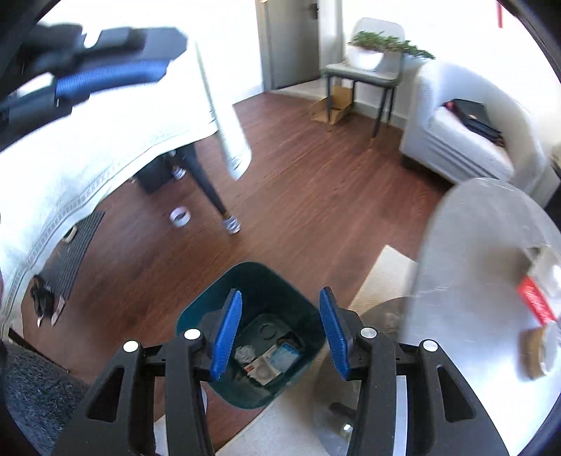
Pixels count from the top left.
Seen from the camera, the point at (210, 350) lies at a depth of 2.8 inches.
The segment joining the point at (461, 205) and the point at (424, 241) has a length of 3.0 inches.
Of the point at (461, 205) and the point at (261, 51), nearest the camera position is the point at (461, 205).
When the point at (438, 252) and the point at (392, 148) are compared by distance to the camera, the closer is the point at (438, 252).
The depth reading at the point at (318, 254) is 28.4 inches.
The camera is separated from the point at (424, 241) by 5.1 inches.
